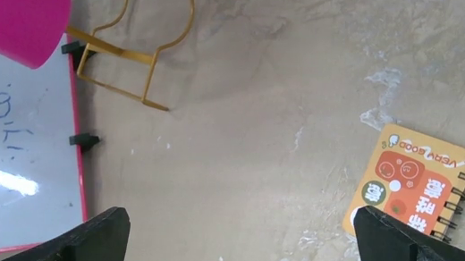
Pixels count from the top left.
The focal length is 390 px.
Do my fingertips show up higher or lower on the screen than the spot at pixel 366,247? In the camera image, the fingertips appear higher than the spot at pixel 366,247.
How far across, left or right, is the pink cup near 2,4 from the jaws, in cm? To line the gripper up with the pink cup near 2,4, it needs to move 19.7 cm left.
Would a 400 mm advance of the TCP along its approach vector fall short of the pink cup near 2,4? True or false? False
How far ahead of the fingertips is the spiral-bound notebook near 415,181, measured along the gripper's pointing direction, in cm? Ignoring sideways offset, the spiral-bound notebook near 415,181 is ahead of the fingertips along the gripper's pointing direction by 11.4 cm.
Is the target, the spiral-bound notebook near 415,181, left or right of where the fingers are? To bring the tool in line with the spiral-bound notebook near 415,181, nudge it right.
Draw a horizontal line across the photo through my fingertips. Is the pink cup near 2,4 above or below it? In the photo, the pink cup near 2,4 is above the fingertips.
